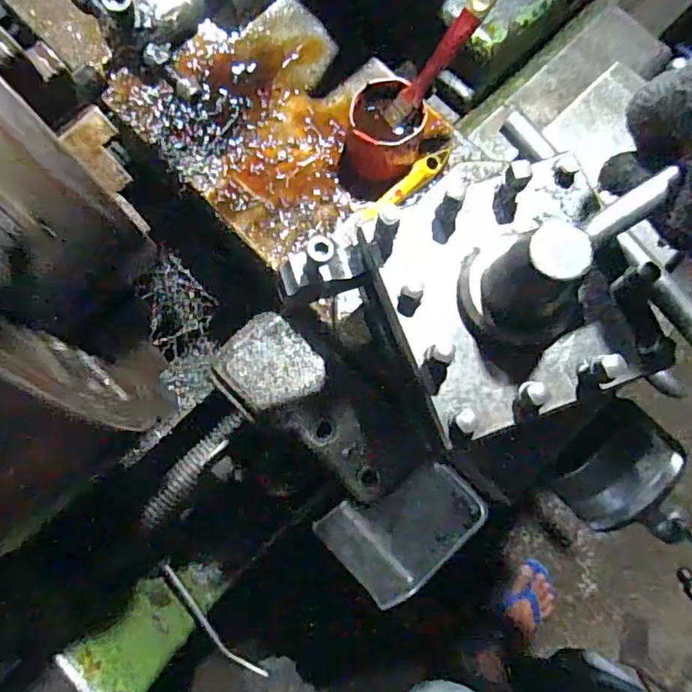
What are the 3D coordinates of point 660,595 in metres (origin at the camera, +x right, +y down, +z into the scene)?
(0.709, 0.562, 1.296)

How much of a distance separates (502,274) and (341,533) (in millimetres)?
332

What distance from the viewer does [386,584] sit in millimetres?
529

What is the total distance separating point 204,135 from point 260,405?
0.830 feet

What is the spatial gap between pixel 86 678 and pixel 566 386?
1.669ft

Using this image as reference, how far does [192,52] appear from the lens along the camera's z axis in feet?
1.72

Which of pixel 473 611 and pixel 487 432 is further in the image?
pixel 473 611

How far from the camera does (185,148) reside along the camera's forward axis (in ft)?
1.65

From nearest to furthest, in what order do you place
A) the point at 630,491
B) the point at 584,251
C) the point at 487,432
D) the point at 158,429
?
1. the point at 584,251
2. the point at 487,432
3. the point at 630,491
4. the point at 158,429

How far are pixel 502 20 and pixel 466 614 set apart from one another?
3.689ft

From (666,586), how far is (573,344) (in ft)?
4.21

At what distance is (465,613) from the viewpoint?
122.4 cm

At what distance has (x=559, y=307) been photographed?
0.31 meters

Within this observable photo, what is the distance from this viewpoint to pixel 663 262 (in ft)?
1.32

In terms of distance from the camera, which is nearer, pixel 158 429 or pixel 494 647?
pixel 158 429

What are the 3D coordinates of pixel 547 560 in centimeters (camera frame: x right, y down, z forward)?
(45.6, 48.6, 129.6)

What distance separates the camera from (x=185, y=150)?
0.50 m

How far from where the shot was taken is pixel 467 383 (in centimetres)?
31.1

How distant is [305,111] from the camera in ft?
1.69

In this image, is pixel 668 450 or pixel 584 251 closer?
pixel 584 251

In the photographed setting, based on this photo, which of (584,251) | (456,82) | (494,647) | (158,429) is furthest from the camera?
(494,647)

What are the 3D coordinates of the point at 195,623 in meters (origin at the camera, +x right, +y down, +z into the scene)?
(-0.194, 0.356, 0.725)

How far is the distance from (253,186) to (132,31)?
0.17 metres
